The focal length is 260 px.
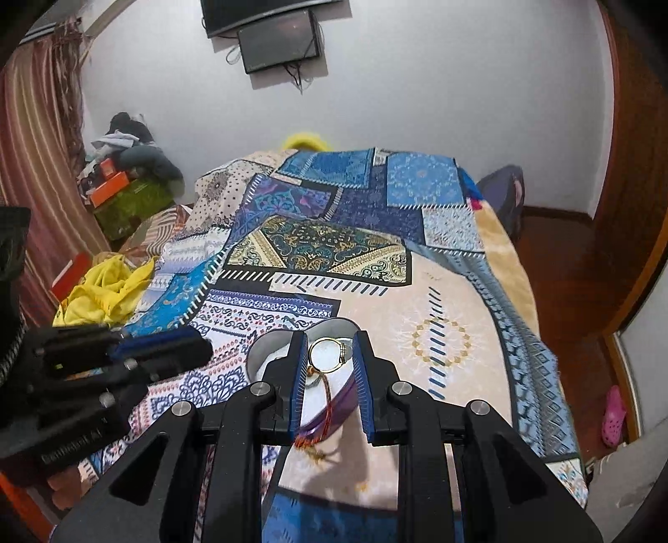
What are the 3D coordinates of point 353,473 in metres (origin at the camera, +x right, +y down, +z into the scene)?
(0.019, 0.132, 0.135)

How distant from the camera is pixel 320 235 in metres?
0.348

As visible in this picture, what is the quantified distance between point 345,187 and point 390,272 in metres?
0.423

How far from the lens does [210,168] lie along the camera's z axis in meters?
1.455

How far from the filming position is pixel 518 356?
0.580 ft

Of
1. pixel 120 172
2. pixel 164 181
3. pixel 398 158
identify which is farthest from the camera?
pixel 164 181

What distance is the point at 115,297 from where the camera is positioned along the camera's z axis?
18.27 inches

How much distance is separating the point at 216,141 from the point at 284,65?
62.7cm

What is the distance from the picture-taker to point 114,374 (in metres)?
0.081

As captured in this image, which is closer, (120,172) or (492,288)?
(492,288)

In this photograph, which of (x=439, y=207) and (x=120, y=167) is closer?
(x=439, y=207)

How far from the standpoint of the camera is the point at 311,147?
1.284 metres

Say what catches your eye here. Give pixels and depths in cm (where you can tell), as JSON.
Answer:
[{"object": "gold ring", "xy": [328, 355]}, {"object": "purple band", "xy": [340, 401]}, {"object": "yellow cloth", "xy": [106, 292], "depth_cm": 48.7}]

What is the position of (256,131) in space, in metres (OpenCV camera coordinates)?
(-0.390, -0.823, 1.265)

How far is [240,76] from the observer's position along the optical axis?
1029mm

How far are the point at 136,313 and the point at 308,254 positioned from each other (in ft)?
1.436

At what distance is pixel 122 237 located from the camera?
1299 millimetres

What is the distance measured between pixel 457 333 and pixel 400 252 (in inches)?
5.74
